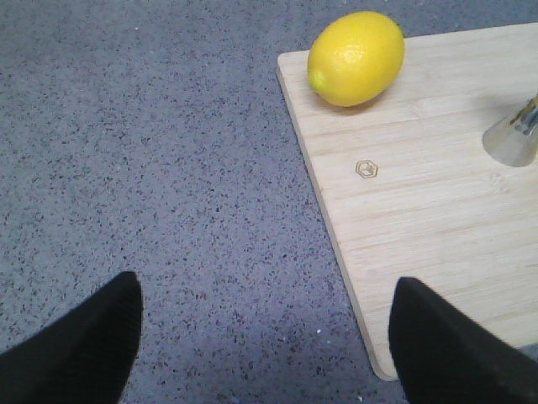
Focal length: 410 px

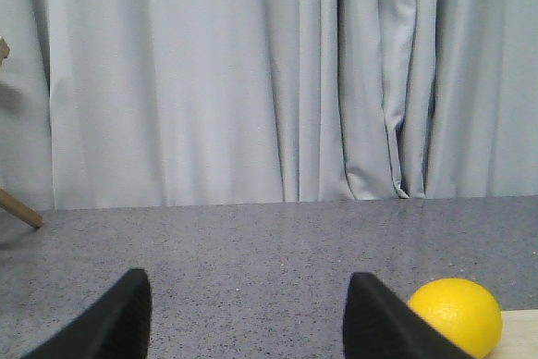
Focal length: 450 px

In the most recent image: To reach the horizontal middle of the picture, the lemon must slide left.
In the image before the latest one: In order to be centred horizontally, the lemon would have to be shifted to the left.
